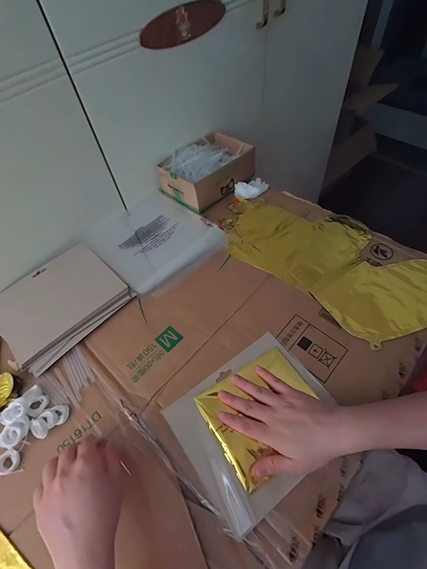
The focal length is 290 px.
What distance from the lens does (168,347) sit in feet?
1.487

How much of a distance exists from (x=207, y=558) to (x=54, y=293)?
43.1 cm

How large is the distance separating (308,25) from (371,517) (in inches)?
43.88

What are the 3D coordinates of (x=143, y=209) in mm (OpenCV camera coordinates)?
(-159, -171, 666)

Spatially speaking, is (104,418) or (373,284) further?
(373,284)

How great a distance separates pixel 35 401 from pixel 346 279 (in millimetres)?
517

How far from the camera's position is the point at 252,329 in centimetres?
45.8

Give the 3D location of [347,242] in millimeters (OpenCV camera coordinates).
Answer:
(251, -79, 548)

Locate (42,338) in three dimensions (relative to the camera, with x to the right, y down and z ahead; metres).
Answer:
(-0.269, 0.086, 0.461)

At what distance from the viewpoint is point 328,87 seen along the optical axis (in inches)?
34.85

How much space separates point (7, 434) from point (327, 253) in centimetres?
55.6

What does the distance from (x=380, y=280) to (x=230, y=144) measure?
43.9cm

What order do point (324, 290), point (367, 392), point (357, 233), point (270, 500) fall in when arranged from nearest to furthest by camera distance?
1. point (270, 500)
2. point (367, 392)
3. point (324, 290)
4. point (357, 233)

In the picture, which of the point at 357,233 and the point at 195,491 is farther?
the point at 357,233

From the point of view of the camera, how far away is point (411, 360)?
420 millimetres

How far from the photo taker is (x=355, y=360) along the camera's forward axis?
423 mm

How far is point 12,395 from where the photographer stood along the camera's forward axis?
420 millimetres

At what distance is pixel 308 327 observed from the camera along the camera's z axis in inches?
17.89

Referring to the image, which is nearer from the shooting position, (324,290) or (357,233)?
(324,290)

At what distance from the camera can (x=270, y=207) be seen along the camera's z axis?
24.20 inches

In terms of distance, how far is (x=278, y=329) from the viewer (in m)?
0.456

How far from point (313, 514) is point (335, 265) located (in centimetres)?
36.5

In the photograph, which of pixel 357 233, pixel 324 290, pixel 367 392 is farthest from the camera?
pixel 357 233
